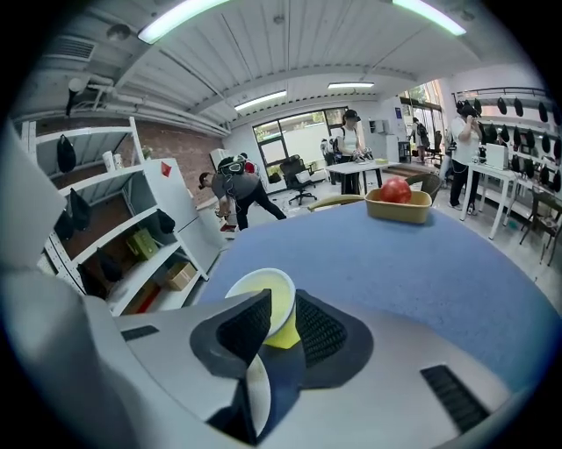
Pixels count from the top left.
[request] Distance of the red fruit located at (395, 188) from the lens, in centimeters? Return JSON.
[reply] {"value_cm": 26.2}
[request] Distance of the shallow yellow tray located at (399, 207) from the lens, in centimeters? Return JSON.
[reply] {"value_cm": 25.2}
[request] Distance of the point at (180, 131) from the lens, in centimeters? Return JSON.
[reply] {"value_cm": 202.5}
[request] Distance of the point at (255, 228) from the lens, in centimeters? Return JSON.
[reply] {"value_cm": 46.6}
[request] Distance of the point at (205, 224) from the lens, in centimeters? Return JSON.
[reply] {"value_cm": 177.9}
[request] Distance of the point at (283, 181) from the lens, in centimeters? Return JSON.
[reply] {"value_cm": 443.3}
